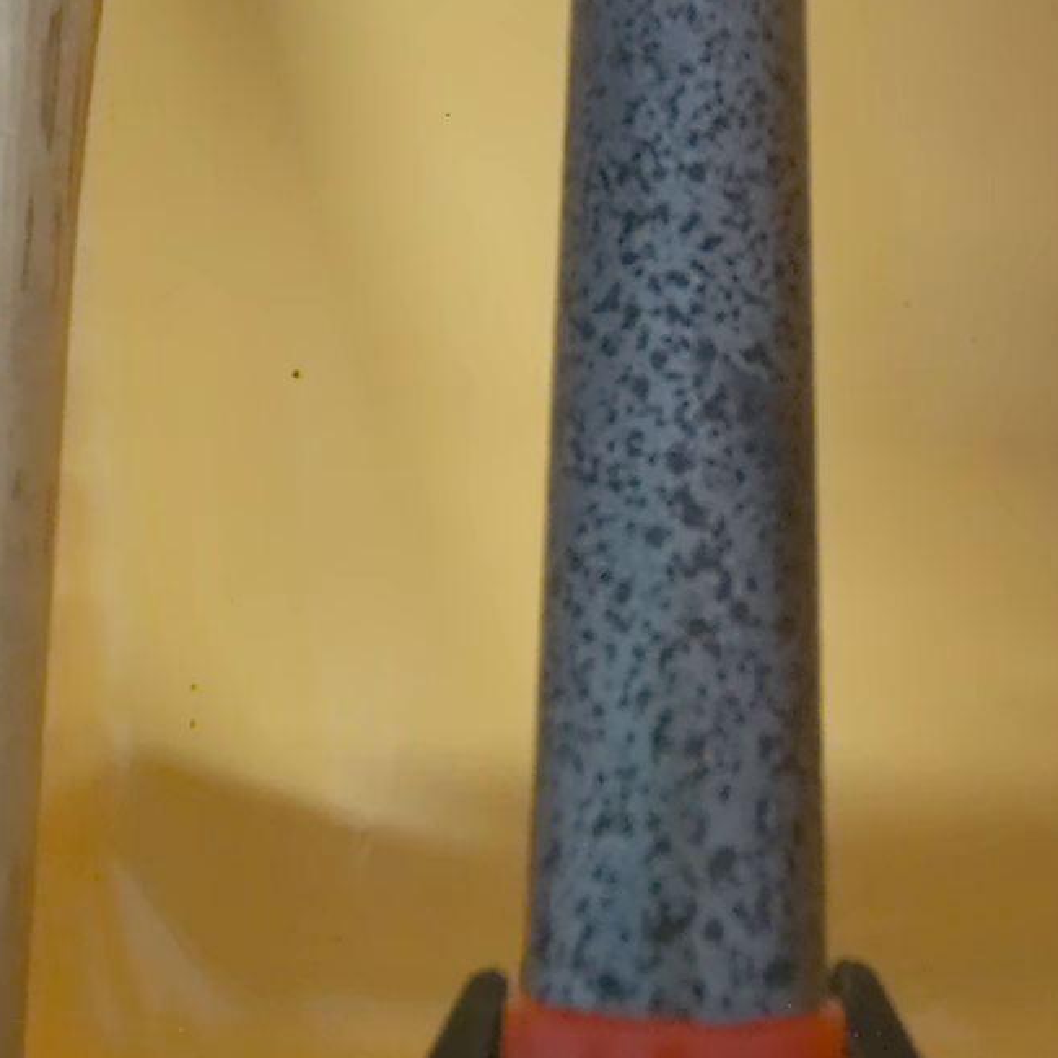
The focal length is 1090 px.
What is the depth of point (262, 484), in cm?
19.1
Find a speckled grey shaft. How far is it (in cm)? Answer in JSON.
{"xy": [679, 801], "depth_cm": 7.1}
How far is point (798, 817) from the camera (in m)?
0.073
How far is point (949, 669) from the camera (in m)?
0.156
